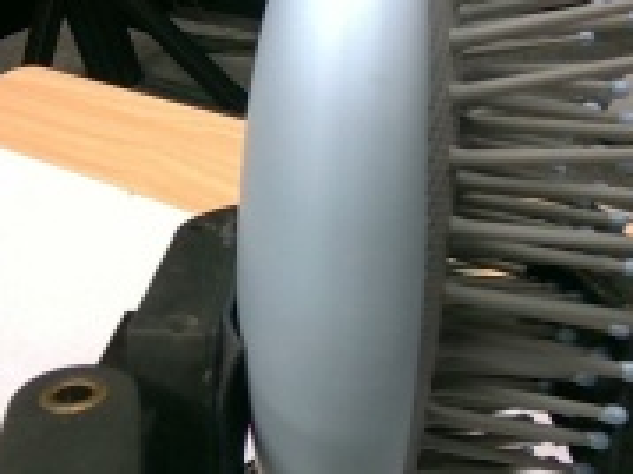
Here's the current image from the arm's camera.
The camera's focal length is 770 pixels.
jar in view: no
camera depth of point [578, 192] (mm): 86
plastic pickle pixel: not in view
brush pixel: [344, 238]
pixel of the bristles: [539, 153]
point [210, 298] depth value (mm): 85
